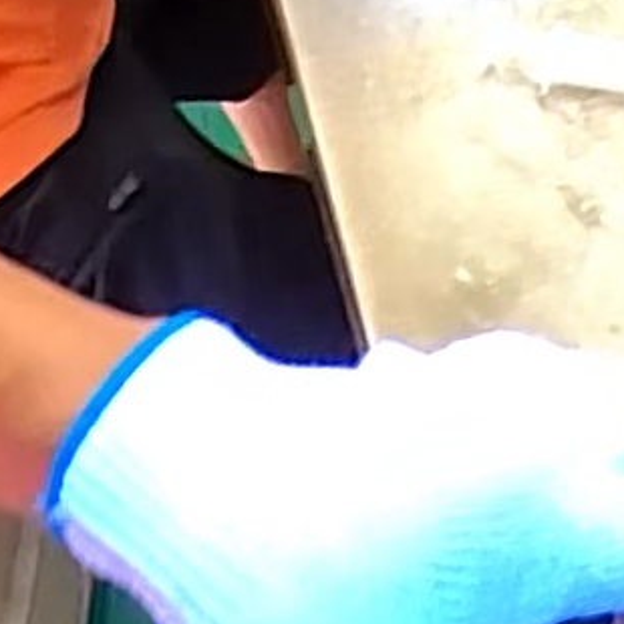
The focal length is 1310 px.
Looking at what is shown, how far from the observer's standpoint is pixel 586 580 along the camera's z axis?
26.2cm

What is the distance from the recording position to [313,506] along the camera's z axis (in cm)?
27.7

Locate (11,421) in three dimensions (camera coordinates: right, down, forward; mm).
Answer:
(-66, 24, 302)

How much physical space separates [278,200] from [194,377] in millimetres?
472

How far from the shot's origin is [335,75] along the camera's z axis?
0.57 m

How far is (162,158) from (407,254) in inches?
11.85

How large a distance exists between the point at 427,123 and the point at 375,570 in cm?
30.0

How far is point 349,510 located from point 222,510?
0.03 metres

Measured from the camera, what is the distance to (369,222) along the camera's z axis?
512 mm

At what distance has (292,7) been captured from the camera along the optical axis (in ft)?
1.98

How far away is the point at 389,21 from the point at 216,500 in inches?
13.86

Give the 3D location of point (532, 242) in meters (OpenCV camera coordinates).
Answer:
(0.083, -0.026, 0.488)

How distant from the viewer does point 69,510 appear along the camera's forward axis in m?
0.29

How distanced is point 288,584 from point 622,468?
73mm

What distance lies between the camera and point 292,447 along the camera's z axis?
29.1 centimetres

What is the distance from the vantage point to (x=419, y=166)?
0.52 metres

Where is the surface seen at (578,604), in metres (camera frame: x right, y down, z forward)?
(0.055, 0.060, 0.266)

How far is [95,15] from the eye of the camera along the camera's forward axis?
799 mm
